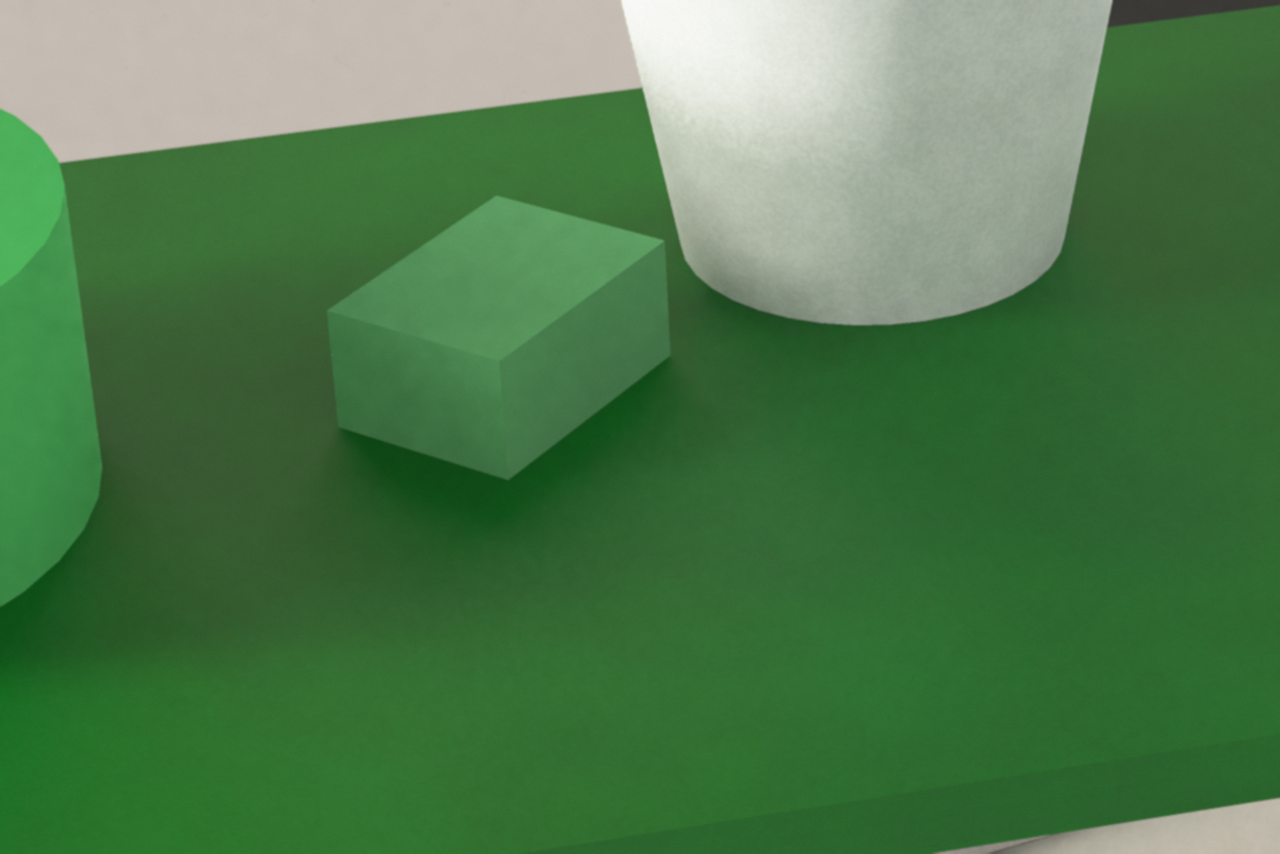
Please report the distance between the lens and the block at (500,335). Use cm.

About 59.7 cm.

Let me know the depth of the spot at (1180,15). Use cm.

About 109.0 cm.

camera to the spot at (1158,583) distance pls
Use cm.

About 56.7 cm.

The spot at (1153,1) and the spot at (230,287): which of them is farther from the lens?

The spot at (1153,1).

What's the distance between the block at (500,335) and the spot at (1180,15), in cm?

About 53.1 cm.

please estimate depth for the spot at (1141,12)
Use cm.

About 110.8 cm.

